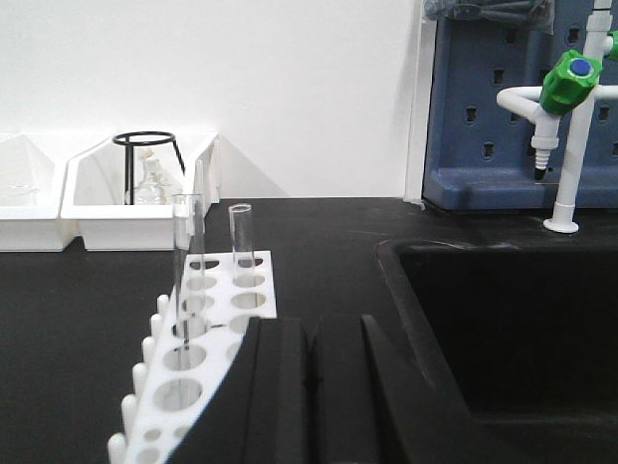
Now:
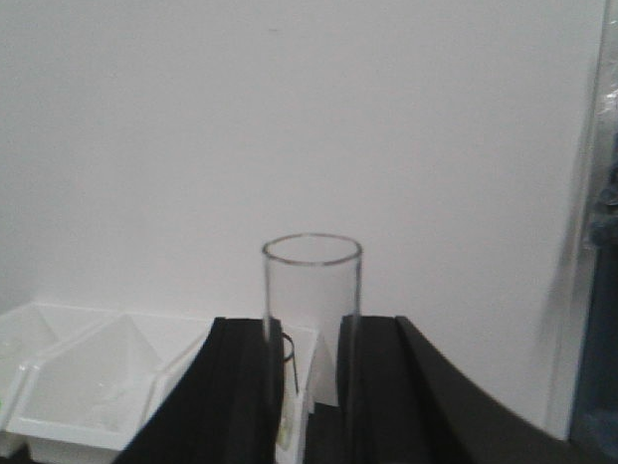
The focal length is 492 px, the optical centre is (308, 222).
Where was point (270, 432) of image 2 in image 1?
on the gripper
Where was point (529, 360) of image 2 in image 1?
[389, 137]
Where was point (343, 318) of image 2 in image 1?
on the gripper
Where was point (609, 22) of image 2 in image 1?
out of view
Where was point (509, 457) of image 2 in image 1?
on the gripper
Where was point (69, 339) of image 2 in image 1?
out of view
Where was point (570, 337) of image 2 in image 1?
[419, 112]
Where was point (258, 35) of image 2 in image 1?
out of view
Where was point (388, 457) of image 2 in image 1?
on the gripper
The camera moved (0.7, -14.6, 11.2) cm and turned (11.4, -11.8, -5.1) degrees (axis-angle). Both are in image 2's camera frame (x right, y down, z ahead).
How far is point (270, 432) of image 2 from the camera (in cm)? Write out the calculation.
Match in image 1: it moves with the camera, so can't triangulate
Estimated depth ~ 9.0 cm
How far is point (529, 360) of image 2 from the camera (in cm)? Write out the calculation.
Match in image 1: (389, 137)
Lens distortion: small
Corrected for the turn = (389, 137) rotated by (-11.4, 11.8, 5.1) degrees = (500, 246)
Parallax in y = 246 - 360 = -114 px
Pixels from centre = 246 - 222 = 24 px
Depth = (focal length * move down - pixels from centre * move ahead) / parallax = (492 * (-14.6) - 24 * 11.2) / (-114) = (-7183.2 - 268.8) / (-114) = -7452 / (-114) = 65.4 cm
